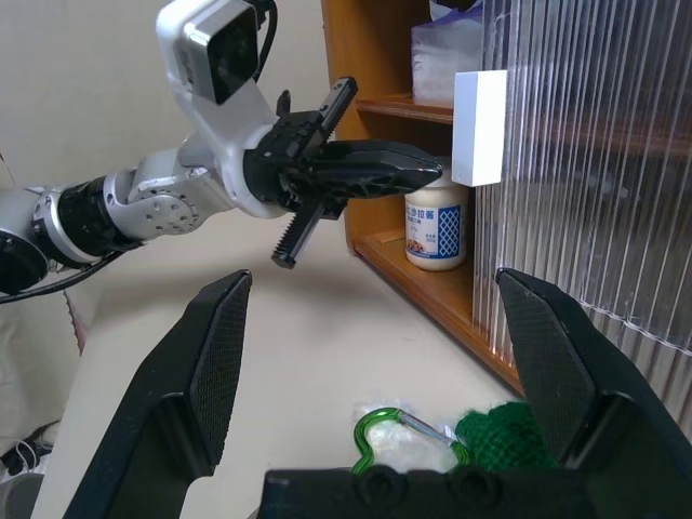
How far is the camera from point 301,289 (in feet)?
1.35

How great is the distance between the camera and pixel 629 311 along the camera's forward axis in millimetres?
176

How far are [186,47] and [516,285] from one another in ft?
0.59

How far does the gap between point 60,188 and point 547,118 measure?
33.2 centimetres

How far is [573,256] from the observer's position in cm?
19.5

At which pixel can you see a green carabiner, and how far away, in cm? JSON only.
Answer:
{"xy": [361, 431], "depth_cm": 15.1}

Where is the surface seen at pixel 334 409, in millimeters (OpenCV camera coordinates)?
(-1, 93, 269)

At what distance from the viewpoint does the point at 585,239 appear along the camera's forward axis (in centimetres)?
18.7

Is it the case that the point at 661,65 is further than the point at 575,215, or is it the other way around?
the point at 575,215

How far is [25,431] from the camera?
1.03 meters

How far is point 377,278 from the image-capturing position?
0.41 meters

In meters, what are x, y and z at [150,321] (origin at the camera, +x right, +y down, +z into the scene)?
(-0.166, 0.053, 0.378)

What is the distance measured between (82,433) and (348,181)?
0.770 ft

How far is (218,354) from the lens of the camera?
0.08 m

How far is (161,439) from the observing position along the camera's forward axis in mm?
67

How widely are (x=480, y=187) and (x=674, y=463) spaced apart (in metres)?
0.20

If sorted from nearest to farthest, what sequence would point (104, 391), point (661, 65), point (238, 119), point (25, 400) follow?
point (661, 65)
point (238, 119)
point (104, 391)
point (25, 400)

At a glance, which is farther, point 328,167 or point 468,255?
point 468,255
